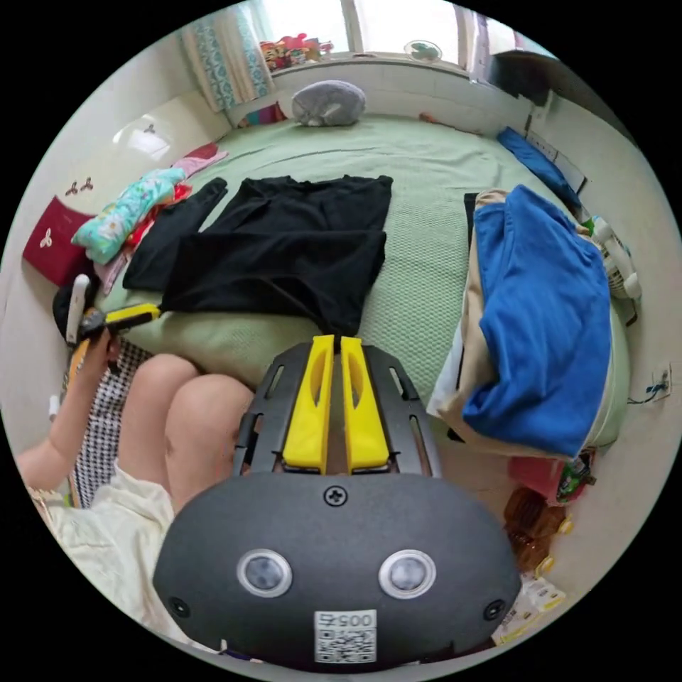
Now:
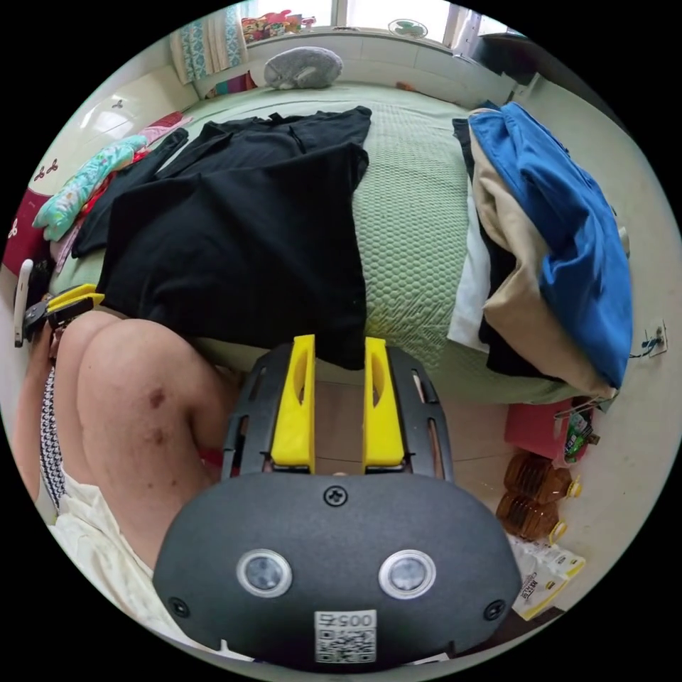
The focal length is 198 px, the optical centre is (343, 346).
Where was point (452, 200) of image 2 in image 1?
[452, 291]
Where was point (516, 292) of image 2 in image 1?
[454, 407]
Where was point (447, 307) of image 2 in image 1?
[428, 390]
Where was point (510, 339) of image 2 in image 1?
[453, 429]
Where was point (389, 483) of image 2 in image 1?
on the gripper
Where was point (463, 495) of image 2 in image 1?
on the gripper
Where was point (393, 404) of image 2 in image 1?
moved
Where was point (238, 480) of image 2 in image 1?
on the gripper
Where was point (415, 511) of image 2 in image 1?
on the gripper
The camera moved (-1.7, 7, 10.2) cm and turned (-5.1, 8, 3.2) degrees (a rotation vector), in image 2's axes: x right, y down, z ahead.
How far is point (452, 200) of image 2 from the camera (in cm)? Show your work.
Match in image 1: (452, 291)
Lens distortion: too large to triangulate
Depth ≈ 19.9 cm
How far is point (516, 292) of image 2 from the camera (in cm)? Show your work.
Match in image 1: (454, 407)
Lens distortion: too large to triangulate
Depth ≈ 8.8 cm
